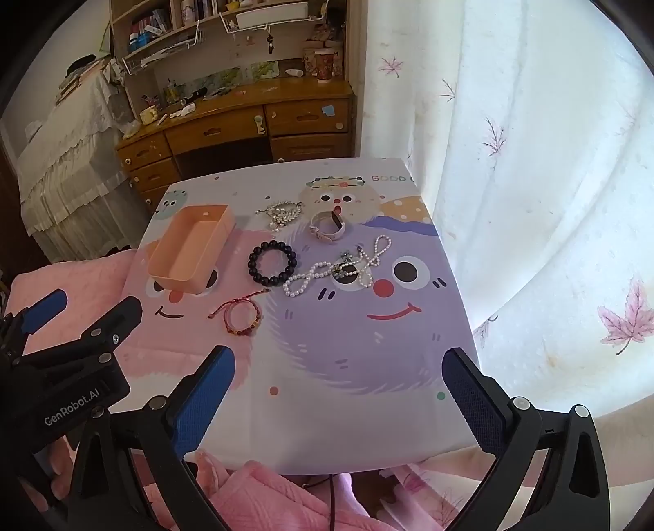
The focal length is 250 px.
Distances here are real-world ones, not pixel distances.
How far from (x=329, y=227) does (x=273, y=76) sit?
4.057ft

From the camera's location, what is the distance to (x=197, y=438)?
0.066 metres

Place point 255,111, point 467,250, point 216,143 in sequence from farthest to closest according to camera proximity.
point 216,143 → point 255,111 → point 467,250

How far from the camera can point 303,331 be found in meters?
0.360

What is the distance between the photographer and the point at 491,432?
0.061m

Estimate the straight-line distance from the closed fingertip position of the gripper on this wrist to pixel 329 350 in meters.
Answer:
0.225

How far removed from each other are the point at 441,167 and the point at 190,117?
100.3cm

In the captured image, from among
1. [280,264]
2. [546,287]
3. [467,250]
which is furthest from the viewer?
[280,264]

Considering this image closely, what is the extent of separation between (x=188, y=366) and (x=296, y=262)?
0.249 m

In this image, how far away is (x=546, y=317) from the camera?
188 millimetres

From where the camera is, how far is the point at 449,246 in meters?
0.416

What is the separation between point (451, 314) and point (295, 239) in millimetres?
302

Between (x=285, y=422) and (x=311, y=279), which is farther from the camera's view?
(x=311, y=279)

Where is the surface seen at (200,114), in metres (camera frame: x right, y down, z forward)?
(-0.573, -0.694, 0.755)

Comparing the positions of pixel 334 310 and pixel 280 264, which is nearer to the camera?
pixel 334 310

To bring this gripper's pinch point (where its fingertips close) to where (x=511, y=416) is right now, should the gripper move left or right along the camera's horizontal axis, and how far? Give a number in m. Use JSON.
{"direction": "right", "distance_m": 0.054}

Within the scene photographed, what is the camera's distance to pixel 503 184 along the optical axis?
0.764 feet

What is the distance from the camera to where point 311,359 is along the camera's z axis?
338mm

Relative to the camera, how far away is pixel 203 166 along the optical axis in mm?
1005

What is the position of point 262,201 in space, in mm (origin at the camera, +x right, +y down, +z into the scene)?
(-166, -172, 512)

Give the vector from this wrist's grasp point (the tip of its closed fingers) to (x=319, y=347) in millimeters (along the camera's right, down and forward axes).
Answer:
(-27, 58, 219)

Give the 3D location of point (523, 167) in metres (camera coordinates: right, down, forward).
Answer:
(0.195, -0.119, 0.190)

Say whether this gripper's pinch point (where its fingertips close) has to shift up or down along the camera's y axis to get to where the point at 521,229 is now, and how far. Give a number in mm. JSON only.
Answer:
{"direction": "up", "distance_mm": 94}

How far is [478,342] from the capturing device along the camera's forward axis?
0.331 meters

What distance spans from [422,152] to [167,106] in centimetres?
148.4

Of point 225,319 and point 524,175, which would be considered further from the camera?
point 225,319

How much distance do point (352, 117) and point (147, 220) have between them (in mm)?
1340
